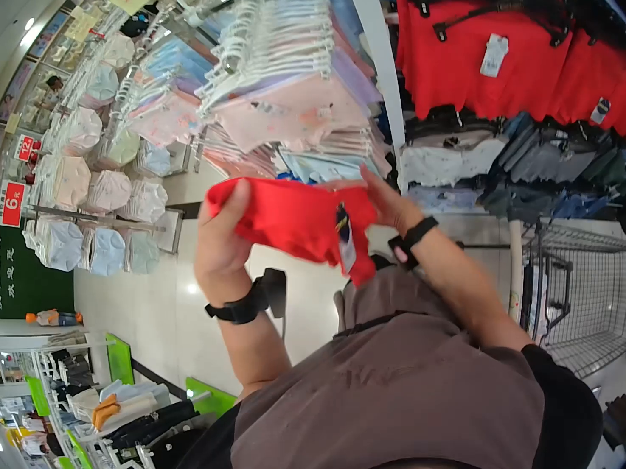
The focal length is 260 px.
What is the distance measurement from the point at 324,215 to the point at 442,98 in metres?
0.43

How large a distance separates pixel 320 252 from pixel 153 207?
6.048 feet

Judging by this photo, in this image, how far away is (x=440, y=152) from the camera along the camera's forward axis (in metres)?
0.62

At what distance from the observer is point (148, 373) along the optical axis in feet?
6.81

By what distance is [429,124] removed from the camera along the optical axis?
24.16 inches

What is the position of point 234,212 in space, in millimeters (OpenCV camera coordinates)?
(-70, -20, 226)

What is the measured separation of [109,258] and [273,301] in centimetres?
163.2

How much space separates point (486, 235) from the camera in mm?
1222

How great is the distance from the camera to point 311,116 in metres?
0.50

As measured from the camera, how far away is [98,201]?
1.28 metres

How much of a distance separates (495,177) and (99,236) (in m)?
2.21

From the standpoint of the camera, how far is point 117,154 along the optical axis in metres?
1.36

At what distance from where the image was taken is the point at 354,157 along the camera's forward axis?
69.1cm

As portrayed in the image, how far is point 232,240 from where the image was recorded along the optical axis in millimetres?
249

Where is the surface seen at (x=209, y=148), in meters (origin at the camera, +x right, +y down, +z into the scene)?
(-0.356, -0.303, 0.824)

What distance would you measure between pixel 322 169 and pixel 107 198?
1.49 meters

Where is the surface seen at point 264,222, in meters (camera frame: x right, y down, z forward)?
(-0.044, -0.011, 0.235)
